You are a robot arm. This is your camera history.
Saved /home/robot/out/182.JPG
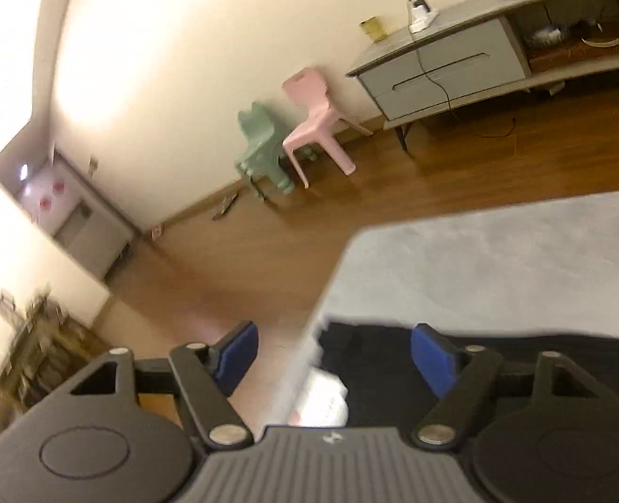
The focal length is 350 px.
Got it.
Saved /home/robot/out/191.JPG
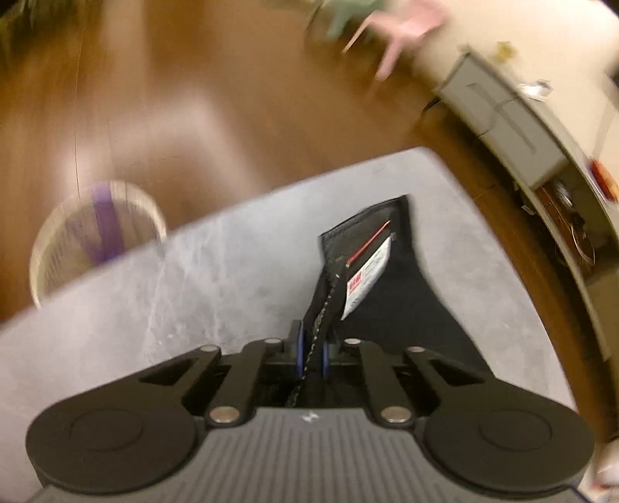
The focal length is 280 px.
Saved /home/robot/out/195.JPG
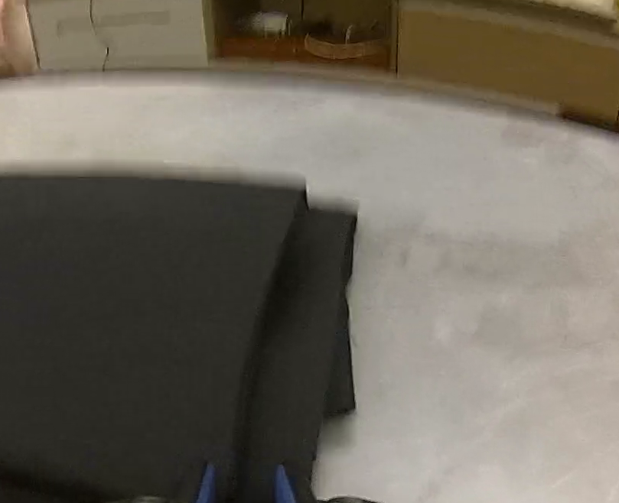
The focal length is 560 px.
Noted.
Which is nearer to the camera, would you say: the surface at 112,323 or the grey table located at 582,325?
the surface at 112,323
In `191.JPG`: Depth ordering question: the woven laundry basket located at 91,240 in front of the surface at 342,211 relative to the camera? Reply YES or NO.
NO
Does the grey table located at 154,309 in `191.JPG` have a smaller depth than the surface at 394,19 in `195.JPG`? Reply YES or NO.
YES
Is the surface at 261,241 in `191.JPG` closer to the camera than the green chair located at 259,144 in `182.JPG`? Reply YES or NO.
YES
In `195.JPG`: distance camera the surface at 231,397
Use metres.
0.16 m
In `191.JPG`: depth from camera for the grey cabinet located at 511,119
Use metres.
0.92 m
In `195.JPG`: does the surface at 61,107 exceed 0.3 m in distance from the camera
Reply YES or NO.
YES
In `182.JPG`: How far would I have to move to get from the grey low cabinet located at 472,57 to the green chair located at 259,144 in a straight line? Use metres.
1.44 m
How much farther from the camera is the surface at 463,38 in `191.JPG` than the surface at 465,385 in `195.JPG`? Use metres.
0.89 m
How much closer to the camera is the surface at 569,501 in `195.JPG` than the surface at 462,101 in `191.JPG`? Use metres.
0.90 m
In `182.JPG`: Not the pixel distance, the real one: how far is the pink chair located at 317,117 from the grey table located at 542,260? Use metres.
1.74 m
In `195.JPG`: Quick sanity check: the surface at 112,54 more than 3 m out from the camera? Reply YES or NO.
NO
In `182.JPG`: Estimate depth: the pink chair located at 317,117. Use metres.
1.83 m
